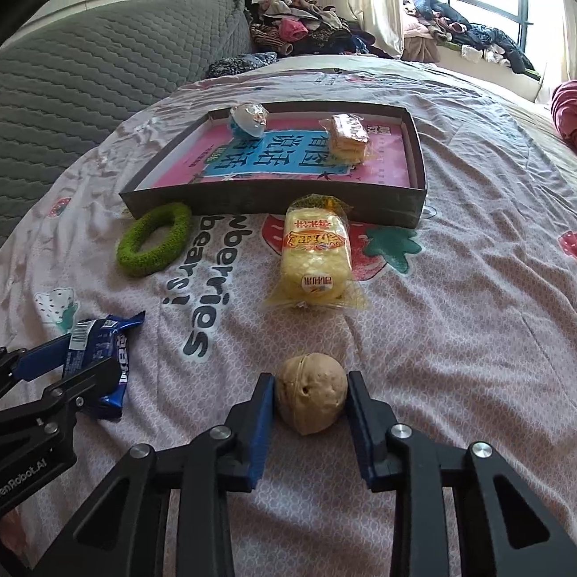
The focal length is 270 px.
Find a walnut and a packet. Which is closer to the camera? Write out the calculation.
Walnut: pixel (312, 393), depth ≈ 10.5 cm
Packet: pixel (101, 355), depth ≈ 12.6 cm
Depths: 10.5 < 12.6
Closer: walnut
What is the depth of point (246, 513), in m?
0.095
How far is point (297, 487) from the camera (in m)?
0.103
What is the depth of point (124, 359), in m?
0.139
